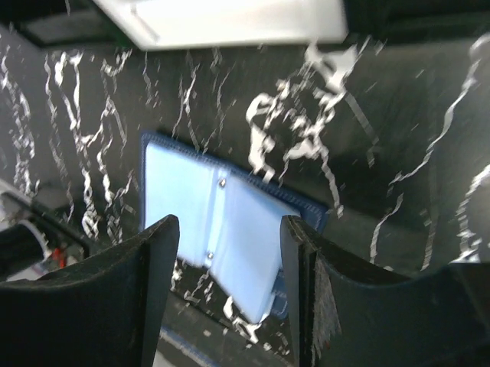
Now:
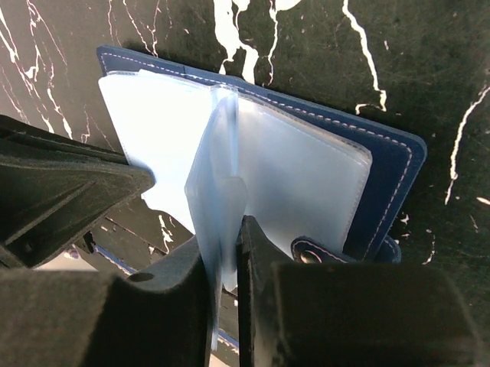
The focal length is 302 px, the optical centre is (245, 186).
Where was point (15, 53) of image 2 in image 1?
[77, 124]
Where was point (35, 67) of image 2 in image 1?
[92, 137]
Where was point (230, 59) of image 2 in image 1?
[255, 172]
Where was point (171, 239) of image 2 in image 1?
[178, 278]
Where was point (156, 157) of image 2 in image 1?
[191, 220]
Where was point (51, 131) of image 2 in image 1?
[88, 181]
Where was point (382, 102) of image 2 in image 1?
[339, 213]
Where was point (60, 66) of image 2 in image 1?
[118, 142]
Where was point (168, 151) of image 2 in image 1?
[201, 218]
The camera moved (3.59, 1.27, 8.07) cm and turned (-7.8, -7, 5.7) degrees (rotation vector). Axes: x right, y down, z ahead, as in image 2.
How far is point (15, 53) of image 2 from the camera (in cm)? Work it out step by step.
Match in image 1: (77, 124)
Lens distortion: small
With the camera's turn undone = (77, 124) rotated by (7.8, 7, -5.7) degrees = (111, 100)
Parallax in x = 111 − 15 = 96 px
Pixels from centre = 111 − 245 = -134 px
Depth = (focal length × move right − pixels from centre × move ahead) ÷ parallax = (302 × 3.59 − (-134) × 8.07) ÷ 96 = (1084.18 − (-1081.38)) ÷ 96 = 2165.56 ÷ 96 = 22.6 cm
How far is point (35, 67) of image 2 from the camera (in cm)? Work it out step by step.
Match in image 1: (92, 137)
Lens distortion: small
With the camera's turn undone = (92, 137) rotated by (7.8, 7, -5.7) degrees = (126, 111)
Parallax in x = 126 − 35 = 91 px
Pixels from centre = 126 − 245 = -119 px
Depth = (focal length × move right − pixels from centre × move ahead) ÷ parallax = (302 × 3.59 − (-119) × 8.07) ÷ 91 = (1084.18 − (-960.33)) ÷ 91 = 2044.51 ÷ 91 = 22.5 cm
